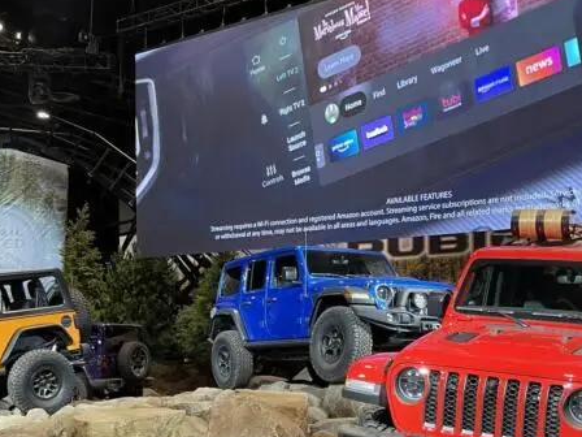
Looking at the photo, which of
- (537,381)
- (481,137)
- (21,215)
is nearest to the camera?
(537,381)

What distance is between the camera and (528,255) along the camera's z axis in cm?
441

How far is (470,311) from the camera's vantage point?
14.5 feet

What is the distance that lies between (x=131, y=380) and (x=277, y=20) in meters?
5.03

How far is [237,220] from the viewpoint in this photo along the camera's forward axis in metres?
9.79

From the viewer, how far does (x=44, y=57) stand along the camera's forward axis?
11.7 metres

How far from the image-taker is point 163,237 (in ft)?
34.2

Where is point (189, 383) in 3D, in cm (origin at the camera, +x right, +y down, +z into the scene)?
(-160, 257, 1186)

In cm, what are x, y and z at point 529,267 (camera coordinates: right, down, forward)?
(135, 28, 445)

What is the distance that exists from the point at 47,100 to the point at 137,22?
6.04 ft

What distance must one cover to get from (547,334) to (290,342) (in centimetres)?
412

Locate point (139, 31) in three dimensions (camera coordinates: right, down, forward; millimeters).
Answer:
(-2215, -2690, 11592)

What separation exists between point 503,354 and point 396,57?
18.8 ft

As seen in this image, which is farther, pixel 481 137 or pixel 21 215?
pixel 21 215

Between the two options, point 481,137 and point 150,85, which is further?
point 150,85

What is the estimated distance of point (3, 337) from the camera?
797 cm

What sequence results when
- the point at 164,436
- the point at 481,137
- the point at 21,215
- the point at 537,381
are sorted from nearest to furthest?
the point at 537,381
the point at 164,436
the point at 481,137
the point at 21,215

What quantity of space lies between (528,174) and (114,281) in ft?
26.7

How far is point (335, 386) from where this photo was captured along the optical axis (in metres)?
6.94

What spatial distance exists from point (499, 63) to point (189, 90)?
4.22m

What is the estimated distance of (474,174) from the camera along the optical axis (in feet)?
26.6

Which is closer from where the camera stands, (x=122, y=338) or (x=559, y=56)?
(x=559, y=56)

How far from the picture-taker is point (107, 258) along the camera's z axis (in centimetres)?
1779
